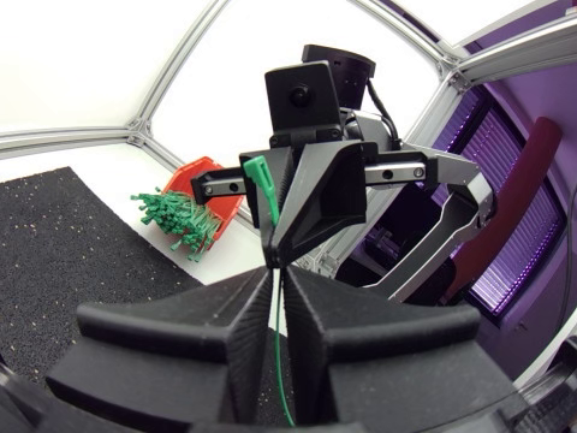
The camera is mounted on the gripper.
Operator: distance camera the point at (442, 134)
Options: 230.7 centimeters | 472.3 centimeters
Robot: 230.7 centimeters
Operator: What distance is there between the point at (196, 23) and the point at (442, 134)?
Options: 247.9 centimeters | 120.6 centimeters
Robot: 247.9 centimeters
Operator: How far is the point at (290, 120) from where the picture was taken?
Options: 17.5 centimeters | 25.1 centimeters
Robot: 17.5 centimeters
Operator: What margin of depth does the point at (416, 140) have over the point at (321, 172)?
Options: 25.8 centimeters | 57.7 centimeters | 38.6 centimeters
Robot: 57.7 centimeters
Operator: How far away from the viewer does the point at (196, 23) sit?
Options: 168.4 centimeters | 63.5 centimeters | 103.4 centimeters | 274.3 centimeters
Robot: 63.5 centimeters
Operator: Give me the depth of the point at (236, 221).
Options: 78.0 centimeters | 51.4 centimeters
Robot: 78.0 centimeters
Operator: So how far away from us is the point at (432, 259) in this picture?
Options: 165.2 centimeters | 80.0 centimeters | 38.7 centimeters
Robot: 38.7 centimeters
